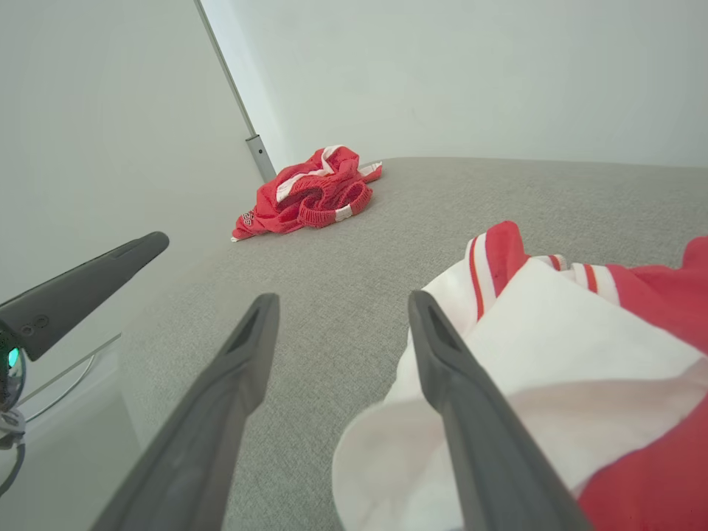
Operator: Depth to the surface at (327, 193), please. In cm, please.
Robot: Around 41.3 centimeters
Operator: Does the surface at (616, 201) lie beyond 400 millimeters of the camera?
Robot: No
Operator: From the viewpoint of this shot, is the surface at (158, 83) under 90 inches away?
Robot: Yes
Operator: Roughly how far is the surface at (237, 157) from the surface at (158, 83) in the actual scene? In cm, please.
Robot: Around 25.9 centimeters
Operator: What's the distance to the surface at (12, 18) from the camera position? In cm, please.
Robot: Around 72.1 centimeters
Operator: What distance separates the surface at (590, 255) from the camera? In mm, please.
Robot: Around 229 millimeters
